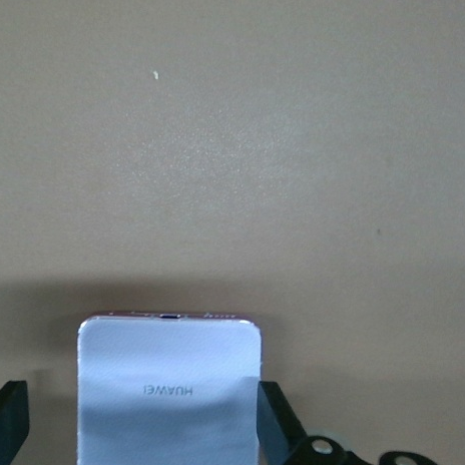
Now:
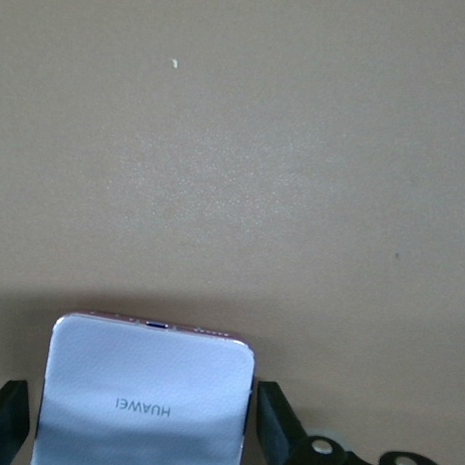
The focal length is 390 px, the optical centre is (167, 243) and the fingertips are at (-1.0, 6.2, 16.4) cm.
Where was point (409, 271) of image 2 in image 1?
[390, 244]
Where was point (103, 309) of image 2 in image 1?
[119, 306]
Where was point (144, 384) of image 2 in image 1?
[166, 369]
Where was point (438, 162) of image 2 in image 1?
[410, 141]
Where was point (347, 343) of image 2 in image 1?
[340, 314]
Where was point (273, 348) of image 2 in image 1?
[275, 323]
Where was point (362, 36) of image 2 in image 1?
[329, 28]
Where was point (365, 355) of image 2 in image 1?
[357, 324]
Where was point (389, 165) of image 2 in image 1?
[364, 148]
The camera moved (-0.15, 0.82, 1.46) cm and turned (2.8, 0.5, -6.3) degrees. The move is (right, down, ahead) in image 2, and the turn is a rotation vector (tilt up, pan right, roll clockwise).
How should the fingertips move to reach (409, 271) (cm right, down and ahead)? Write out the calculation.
Same point in image 1: (390, 244)
Lens distortion: small
With the camera's turn undone = (390, 244) rotated by (-2.8, -0.5, 6.3) degrees = (384, 287)
Shift in x = 384 − 409 = -25 px
Pixels from centre = 384 − 167 = 217 px
Depth = (focal length × move right − pixels from centre × move ahead) / shift = (390 × (-0.15) − 217 × 1.46) / (-25) = (-58.5 − 316.82) / (-25) = -375.32 / (-25) = 15.0 cm
Right of the camera = (x − centre x) × depth / focal length = (409 − 167) × 15.0 / 390 = 9.3 cm
Down from the camera = (y − centre y) × depth / focal length = (271 − 243) × 15.0 / 390 = 1.1 cm
Offset = (right, down, depth) − fingertips = (9.3, 1.1, 15.0) − (-1.0, 6.2, 16.4) = (10.3, -5.1, -1.4) cm
Would closing now pinch that exact spot? no
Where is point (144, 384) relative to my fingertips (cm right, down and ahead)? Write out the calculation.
Same point in image 1: (166, 369)
Lens distortion: small
With the camera's turn undone = (166, 369) rotated by (-2.8, -0.5, 6.3) degrees = (147, 389)
Shift in y = 389 − 384 = 5 px, too small to triangulate
Depth by eye ≈ 13.7 cm
Right of the camera = (x − centre x) × depth / focal length = (144 − 167) × 13.7 / 390 = -0.8 cm
Down from the camera = (y − centre y) × depth / focal length = (384 − 243) × 13.7 / 390 = 5.0 cm
Offset = (right, down, depth) − fingertips = (-0.8, 5.0, 13.7) − (-1.0, 6.2, 16.4) = (0.2, -1.2, -2.7) cm
Would closing now pinch that exact spot? maybe
